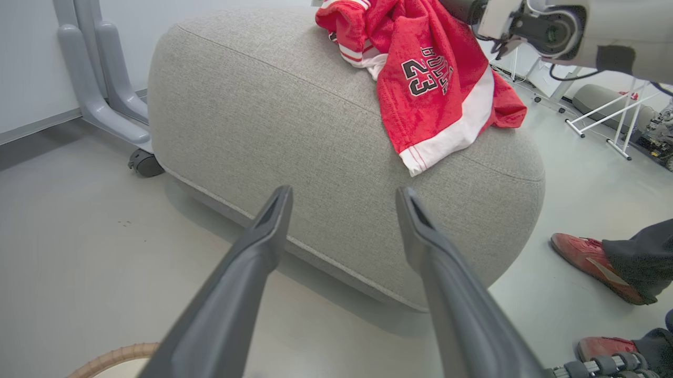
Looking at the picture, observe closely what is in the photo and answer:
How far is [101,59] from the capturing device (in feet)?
1.610

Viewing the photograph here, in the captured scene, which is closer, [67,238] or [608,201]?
[67,238]

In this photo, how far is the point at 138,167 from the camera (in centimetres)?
49.2

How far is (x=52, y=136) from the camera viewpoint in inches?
19.99

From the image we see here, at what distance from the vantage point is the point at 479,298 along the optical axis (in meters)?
0.062

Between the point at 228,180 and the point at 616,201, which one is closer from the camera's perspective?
the point at 228,180

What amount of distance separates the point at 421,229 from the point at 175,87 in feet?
1.161

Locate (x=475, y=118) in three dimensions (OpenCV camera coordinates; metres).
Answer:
(0.143, -0.065, 0.264)

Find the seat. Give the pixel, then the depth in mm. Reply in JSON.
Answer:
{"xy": [274, 115], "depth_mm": 287}

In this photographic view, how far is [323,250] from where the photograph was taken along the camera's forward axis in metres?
0.359

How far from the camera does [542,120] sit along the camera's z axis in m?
2.034

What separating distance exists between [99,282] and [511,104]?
1.978 feet

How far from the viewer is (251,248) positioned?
7.6cm

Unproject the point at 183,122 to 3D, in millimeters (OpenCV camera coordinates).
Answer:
(-201, -77, 333)

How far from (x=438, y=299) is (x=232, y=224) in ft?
1.584

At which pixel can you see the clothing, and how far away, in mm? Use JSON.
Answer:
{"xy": [436, 95], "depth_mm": 264}

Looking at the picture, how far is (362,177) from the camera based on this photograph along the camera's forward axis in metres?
0.280

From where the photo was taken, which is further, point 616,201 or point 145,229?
point 616,201

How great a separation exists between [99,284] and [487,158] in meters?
0.533
